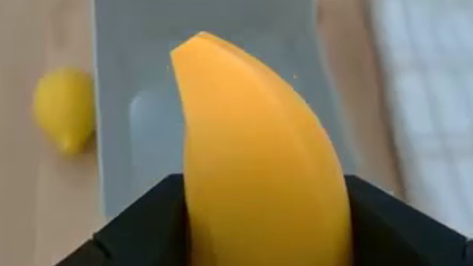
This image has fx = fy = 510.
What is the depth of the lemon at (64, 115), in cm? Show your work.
Actual size: about 5.4 cm
Endpoints: (64, 68), (64, 152)
Size in the image = 152 - 68 = 84 px
Depth = focal length * actual size / size in the image = 510 * 5.4 / 84 = 32.8 cm
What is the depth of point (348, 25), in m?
0.395
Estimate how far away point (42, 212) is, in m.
0.319
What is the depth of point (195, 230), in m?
0.092
